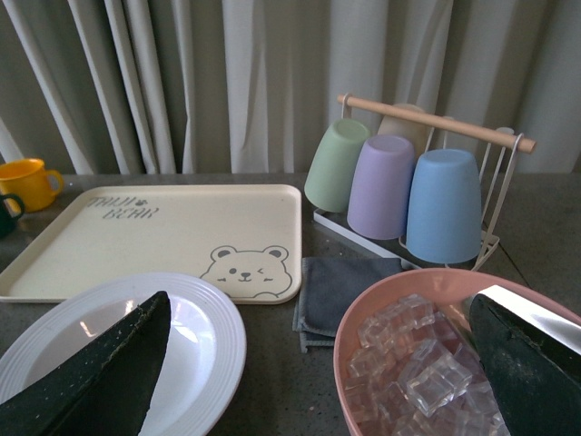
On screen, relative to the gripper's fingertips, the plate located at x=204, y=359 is lower.
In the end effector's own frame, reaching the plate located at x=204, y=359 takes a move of 0.088 m left, 0.207 m down and 0.149 m forward.
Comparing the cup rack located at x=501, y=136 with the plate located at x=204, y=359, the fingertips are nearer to the plate.
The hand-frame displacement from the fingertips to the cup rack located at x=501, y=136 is 0.207 m right, 0.039 m down and 0.288 m forward.
